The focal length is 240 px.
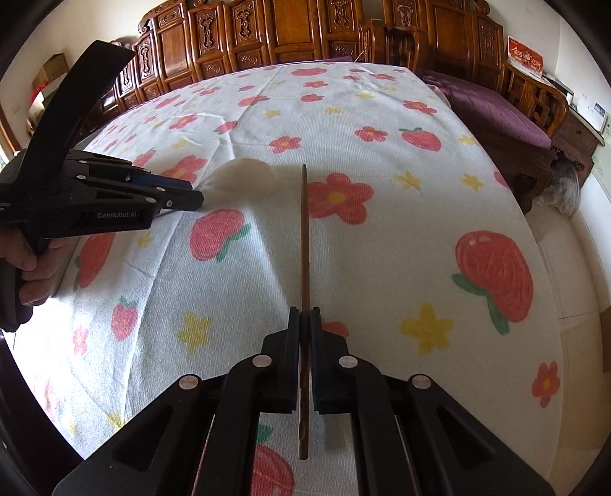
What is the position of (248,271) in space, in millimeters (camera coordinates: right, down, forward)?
(-37, 9, 152)

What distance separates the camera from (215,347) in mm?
126

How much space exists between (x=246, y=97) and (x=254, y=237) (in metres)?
0.323

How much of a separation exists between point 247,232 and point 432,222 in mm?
138

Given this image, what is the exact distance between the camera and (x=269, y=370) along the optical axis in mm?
75

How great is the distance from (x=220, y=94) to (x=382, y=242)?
0.457m

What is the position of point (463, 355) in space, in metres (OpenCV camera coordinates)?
(0.094, 0.058, 0.106)

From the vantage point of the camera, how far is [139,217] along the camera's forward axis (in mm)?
106

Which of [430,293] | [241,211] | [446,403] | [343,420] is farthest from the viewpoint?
[241,211]

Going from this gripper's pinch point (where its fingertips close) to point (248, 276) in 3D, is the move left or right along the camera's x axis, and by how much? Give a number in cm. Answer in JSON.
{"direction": "left", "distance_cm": 3.8}

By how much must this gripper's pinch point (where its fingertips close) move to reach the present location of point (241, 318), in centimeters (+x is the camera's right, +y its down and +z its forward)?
(-3.9, 0.0, 0.6)

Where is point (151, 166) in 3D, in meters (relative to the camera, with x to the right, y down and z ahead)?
(-0.205, -0.123, 0.251)

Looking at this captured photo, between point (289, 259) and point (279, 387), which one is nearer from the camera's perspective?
point (279, 387)

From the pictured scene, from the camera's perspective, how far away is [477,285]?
0.127 meters

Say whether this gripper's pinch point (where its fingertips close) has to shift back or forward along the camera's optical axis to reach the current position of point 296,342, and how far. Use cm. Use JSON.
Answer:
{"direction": "back", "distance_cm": 3.6}

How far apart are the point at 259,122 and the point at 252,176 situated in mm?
140

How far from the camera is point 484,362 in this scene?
10.1 centimetres

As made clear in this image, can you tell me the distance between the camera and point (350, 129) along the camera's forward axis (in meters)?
0.233

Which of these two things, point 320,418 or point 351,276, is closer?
point 320,418

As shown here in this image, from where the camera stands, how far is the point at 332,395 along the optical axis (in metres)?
0.068

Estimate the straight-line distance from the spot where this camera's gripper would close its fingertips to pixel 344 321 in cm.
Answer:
2.1

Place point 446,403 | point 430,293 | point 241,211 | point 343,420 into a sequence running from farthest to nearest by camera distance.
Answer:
point 241,211, point 430,293, point 343,420, point 446,403

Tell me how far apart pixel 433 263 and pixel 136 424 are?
0.566 feet

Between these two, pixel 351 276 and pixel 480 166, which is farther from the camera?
pixel 480 166

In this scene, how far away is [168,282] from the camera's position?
154mm

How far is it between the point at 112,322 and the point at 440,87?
938mm

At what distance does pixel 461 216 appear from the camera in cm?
15.7
